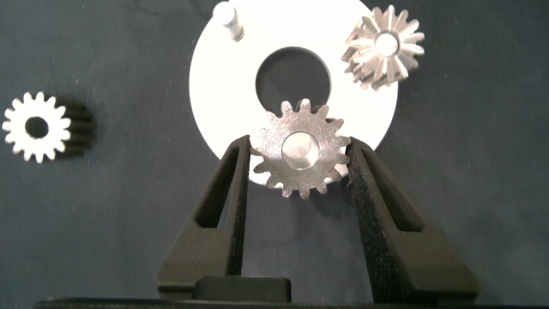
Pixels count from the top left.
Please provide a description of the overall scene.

A gripper with two dark fingers holds a toothed metal gear above a pale round plate with a large central hole. Another gear and an upright peg are on the plate, while a further gear rests separately on the dark surface to the left.

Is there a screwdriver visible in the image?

No, there is not.

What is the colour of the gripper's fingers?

The gripper's fingers are black.

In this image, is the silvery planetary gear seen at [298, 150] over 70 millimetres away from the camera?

Yes.

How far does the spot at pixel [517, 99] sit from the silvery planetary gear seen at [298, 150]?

Around 181 millimetres.

